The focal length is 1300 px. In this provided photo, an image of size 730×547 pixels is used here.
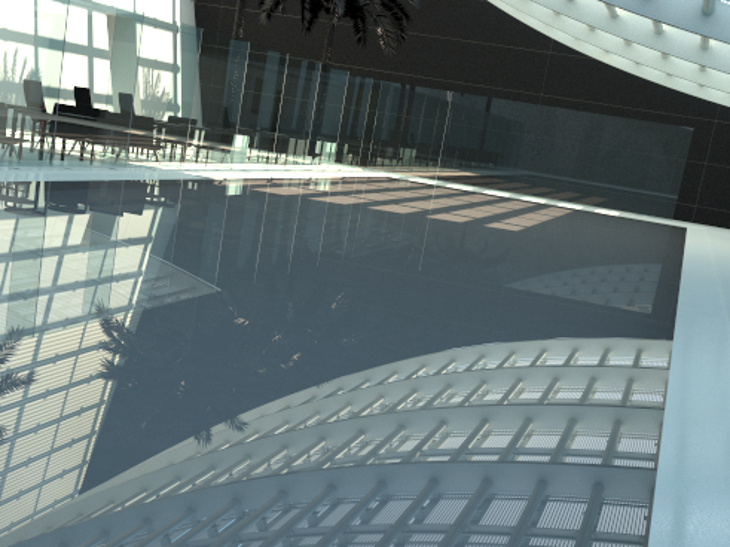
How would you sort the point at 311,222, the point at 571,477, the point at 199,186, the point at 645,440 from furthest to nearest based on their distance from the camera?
1. the point at 199,186
2. the point at 311,222
3. the point at 645,440
4. the point at 571,477

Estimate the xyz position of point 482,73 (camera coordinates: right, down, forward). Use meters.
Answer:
(3.53, -5.99, 41.23)

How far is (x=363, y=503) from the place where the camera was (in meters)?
5.24

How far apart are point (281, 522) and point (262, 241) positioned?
10.2 meters

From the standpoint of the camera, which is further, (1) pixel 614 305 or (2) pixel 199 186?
(2) pixel 199 186

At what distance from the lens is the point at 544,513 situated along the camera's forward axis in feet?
18.2

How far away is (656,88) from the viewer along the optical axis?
40.1 m

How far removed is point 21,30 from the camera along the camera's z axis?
18.9m

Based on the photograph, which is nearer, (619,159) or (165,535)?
(165,535)

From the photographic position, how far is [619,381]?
368 inches

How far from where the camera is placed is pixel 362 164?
40.2 metres

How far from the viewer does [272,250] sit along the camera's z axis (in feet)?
46.4

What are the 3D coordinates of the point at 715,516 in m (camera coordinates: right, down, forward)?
(1.60, 1.11, 5.94)

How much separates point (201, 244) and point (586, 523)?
8.62 meters

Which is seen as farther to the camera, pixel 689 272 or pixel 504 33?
pixel 504 33

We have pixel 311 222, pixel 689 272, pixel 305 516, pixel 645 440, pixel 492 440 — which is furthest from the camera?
pixel 689 272

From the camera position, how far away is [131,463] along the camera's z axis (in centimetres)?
524

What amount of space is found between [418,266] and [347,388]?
752 cm

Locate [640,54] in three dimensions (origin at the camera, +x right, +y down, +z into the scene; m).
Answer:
(6.74, -5.30, 33.68)

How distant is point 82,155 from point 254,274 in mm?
10435

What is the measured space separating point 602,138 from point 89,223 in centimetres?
2743

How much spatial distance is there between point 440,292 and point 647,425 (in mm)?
5143

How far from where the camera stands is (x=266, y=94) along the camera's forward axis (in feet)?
99.0
